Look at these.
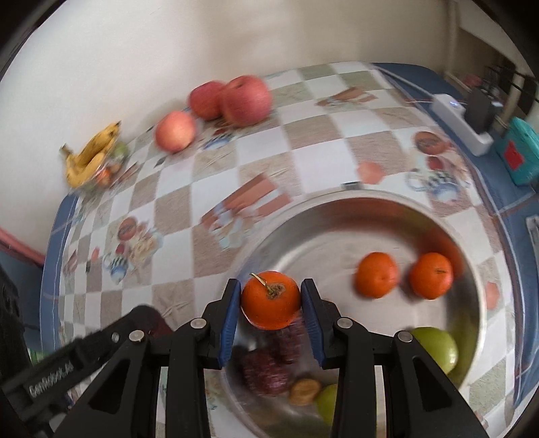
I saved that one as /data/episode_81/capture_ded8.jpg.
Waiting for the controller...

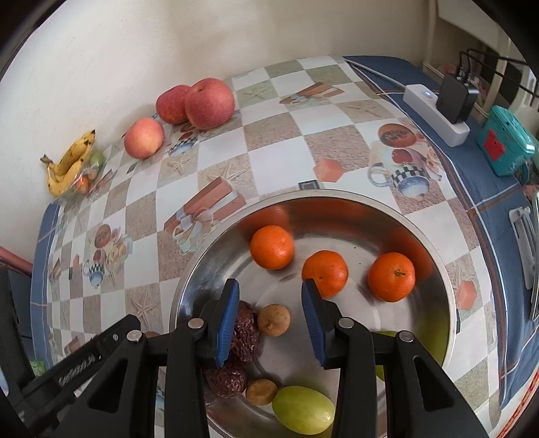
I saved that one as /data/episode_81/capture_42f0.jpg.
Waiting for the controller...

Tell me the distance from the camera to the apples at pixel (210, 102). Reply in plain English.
I'd say 22.1 centimetres.
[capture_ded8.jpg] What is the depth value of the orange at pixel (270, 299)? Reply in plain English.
The orange at pixel (270, 299) sits about 10.6 centimetres away.
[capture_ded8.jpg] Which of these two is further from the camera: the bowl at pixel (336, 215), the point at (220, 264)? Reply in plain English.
The point at (220, 264) is further away.
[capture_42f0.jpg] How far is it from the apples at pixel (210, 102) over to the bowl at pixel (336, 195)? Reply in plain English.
Estimated: 19.8 centimetres.
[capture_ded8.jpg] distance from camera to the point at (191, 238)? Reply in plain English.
Depth: 21.7 centimetres.
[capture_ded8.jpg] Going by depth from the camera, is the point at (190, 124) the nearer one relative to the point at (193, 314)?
No
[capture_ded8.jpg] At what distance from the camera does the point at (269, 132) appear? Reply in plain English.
It's roughly 24.7 centimetres from the lens.
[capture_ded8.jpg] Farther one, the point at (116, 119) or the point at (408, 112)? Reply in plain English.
My answer is the point at (116, 119).
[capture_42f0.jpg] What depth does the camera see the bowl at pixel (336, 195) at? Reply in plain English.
Around 15.3 centimetres.
